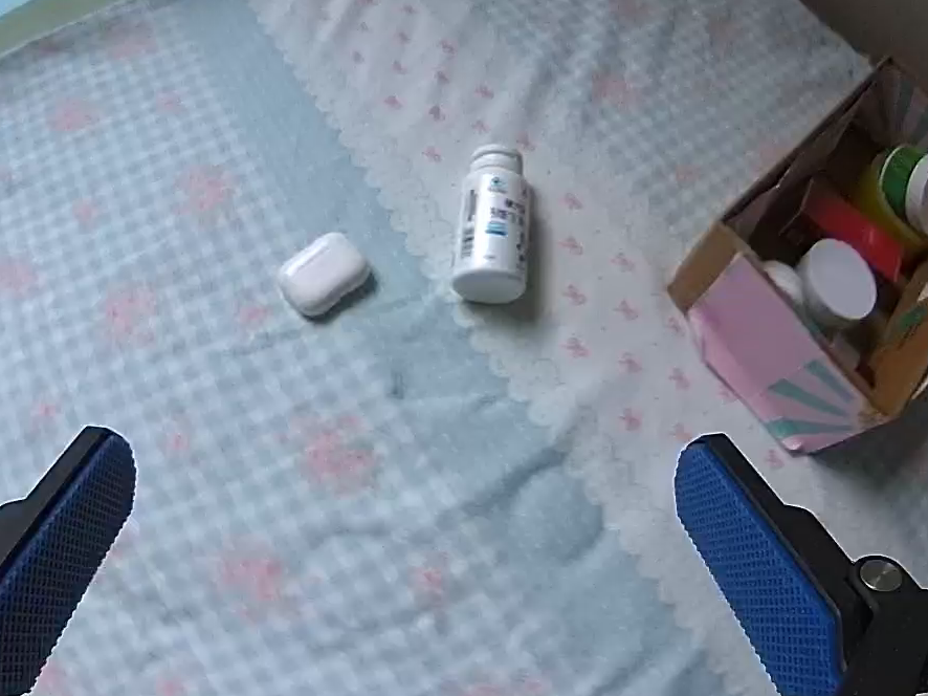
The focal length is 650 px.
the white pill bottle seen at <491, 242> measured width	4.7 centimetres
